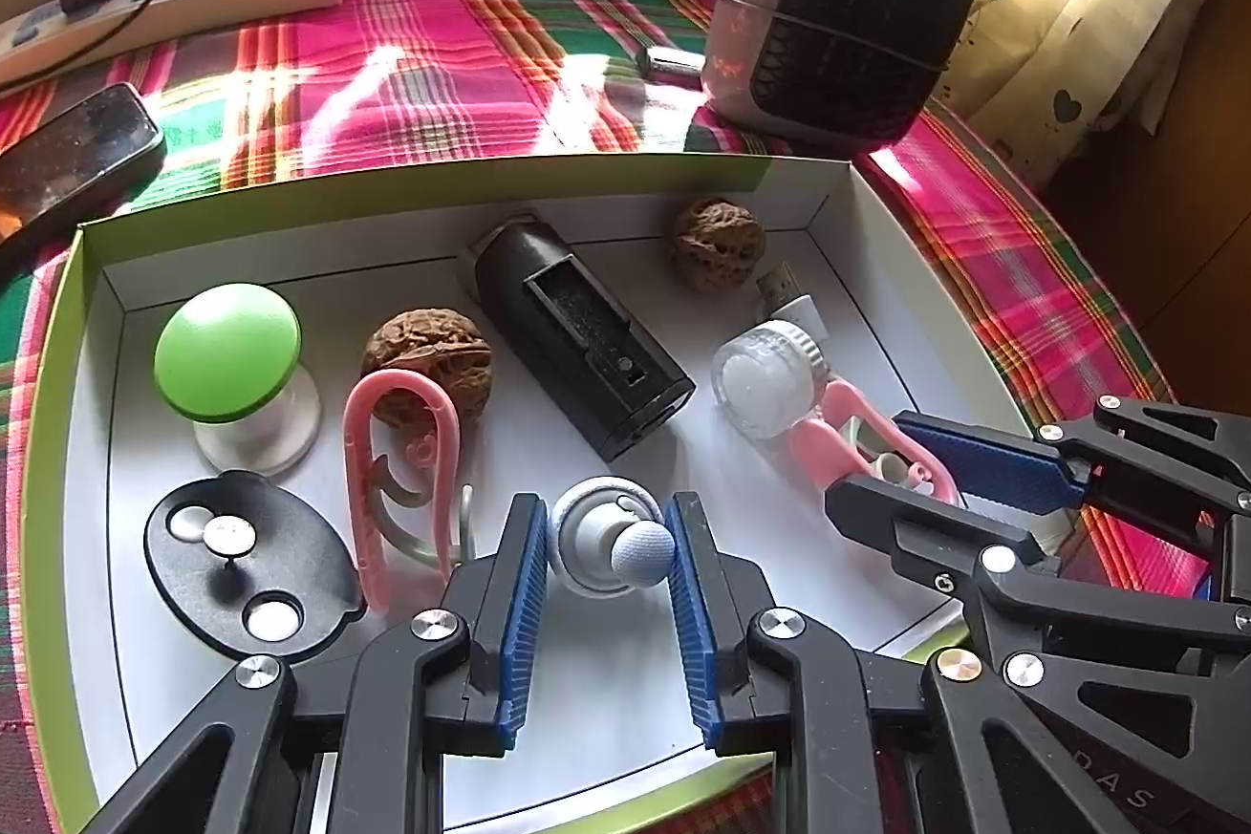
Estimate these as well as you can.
**If the walnut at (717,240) is towed to the left on screen, is it being pulled toward the green knob?**
yes

**In which direction, leftward or rightward from the camera, would a sideways sweep of the green knob bring it into contact with the walnut?**
rightward

**Would it be a mistake to say the walnut is farther from the camera than the green knob?**
no

**If you ran a tape measure from the lens to each object, which of the green knob or the walnut would give the larger reading?**
the walnut

